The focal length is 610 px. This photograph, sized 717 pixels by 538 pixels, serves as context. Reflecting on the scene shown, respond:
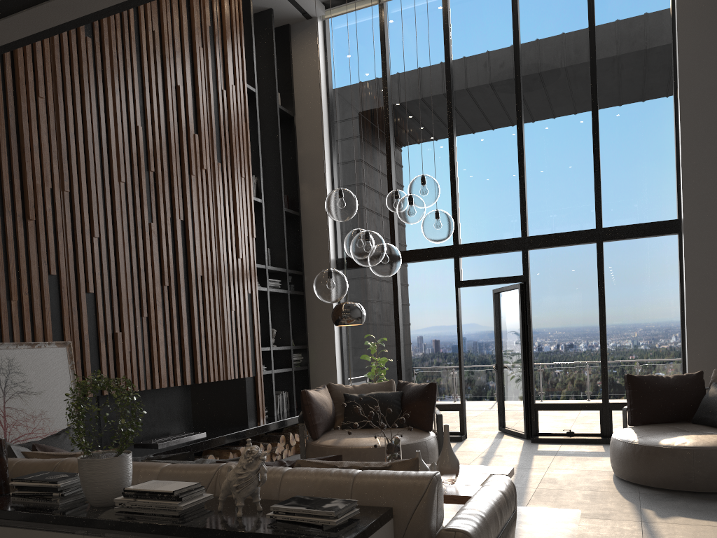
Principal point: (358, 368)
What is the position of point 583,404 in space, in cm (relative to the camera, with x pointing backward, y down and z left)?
(-735, 43, -270)

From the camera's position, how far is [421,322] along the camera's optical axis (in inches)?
323

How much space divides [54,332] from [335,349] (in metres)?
4.30

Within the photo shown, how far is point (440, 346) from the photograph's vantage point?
320 inches

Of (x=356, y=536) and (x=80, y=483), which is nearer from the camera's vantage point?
(x=356, y=536)

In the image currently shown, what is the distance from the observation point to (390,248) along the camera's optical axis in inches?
167

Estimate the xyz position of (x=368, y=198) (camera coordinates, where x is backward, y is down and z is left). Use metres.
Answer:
(-8.41, -2.34, -0.14)

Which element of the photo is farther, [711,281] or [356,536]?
[711,281]

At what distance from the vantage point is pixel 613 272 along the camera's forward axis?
724 centimetres

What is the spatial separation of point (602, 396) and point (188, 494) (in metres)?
6.04

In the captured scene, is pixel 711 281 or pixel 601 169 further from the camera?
pixel 601 169

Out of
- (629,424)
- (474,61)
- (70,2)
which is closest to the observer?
(70,2)

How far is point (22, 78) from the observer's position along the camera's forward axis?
14.5 ft

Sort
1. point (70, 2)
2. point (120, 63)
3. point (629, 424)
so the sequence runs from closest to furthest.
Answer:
point (70, 2) < point (120, 63) < point (629, 424)

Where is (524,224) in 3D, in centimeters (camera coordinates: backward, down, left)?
(-751, -177, -203)

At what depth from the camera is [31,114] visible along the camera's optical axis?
4478mm

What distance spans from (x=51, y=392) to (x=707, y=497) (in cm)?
501

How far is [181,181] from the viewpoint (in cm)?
603

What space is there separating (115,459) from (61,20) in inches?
69.0

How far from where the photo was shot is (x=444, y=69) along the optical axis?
25.9 feet

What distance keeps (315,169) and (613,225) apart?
12.9 ft

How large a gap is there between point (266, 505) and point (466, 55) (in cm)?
720

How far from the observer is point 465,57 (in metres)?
7.77
